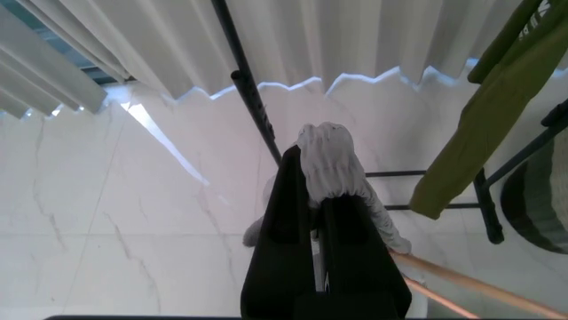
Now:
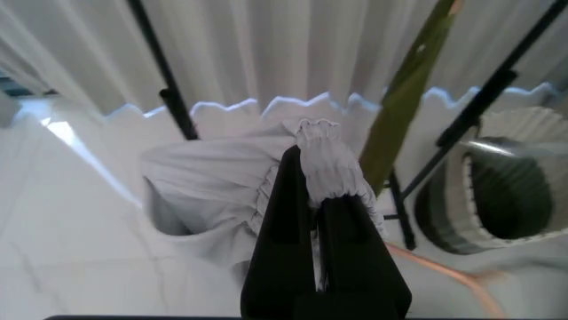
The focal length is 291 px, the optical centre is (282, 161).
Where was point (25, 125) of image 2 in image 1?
[110, 111]
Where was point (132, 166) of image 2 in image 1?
[201, 147]
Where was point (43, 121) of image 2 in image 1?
[124, 106]
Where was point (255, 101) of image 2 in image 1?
[319, 80]
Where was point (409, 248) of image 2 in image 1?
[493, 241]
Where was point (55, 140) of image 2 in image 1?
[135, 123]
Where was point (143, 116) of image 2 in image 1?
[209, 99]
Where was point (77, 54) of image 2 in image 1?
[151, 41]
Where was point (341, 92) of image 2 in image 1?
[415, 65]
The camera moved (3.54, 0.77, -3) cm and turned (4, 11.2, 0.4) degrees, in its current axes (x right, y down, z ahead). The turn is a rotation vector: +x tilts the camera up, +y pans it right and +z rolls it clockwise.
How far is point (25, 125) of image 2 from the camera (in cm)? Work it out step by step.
In image 1: (110, 111)
Lens distortion: small
Corrected for the turn = (110, 111) rotated by (-4, -11.2, -0.4) degrees = (24, 127)
Disparity in y = 127 − 125 = 2 px, too small to triangulate
Estimated depth ≈ 147.7 cm
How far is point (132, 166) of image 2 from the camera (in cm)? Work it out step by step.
In image 1: (201, 147)
Lens distortion: small
Corrected for the turn = (201, 147) rotated by (-4, -11.2, -0.4) degrees = (135, 168)
Disparity in x = 135 − 132 = 3 px, too small to triangulate
Estimated depth ≈ 134.6 cm
